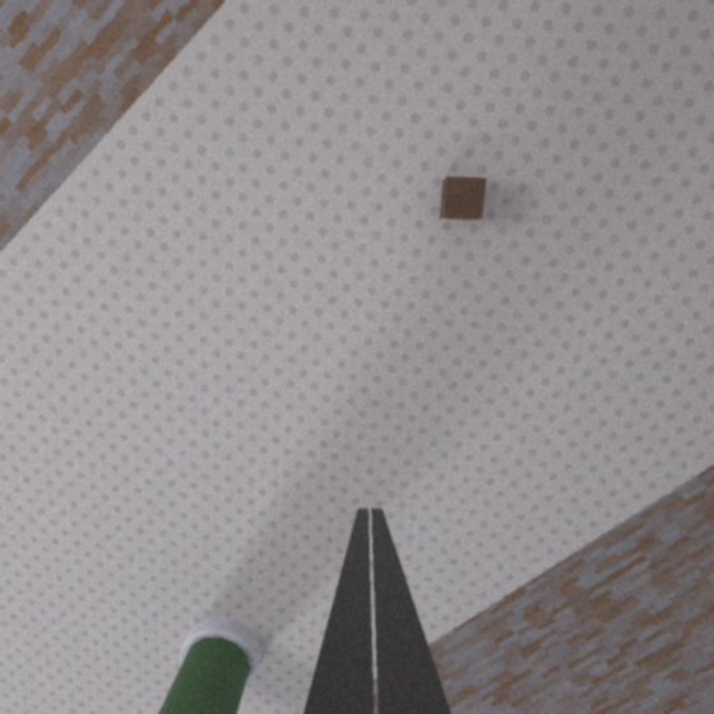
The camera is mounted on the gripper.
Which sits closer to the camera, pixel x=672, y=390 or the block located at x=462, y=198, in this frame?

The block located at x=462, y=198 is nearer.

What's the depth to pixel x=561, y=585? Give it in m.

That's 1.188 meters.

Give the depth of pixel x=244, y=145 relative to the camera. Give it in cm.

The depth is 40.5 centimeters.

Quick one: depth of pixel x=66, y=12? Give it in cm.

Close to 92.8 centimeters.

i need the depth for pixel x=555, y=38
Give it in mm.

Roughly 372 millimeters.

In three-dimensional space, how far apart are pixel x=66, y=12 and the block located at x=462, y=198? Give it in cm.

That's roughly 103.7 centimeters.

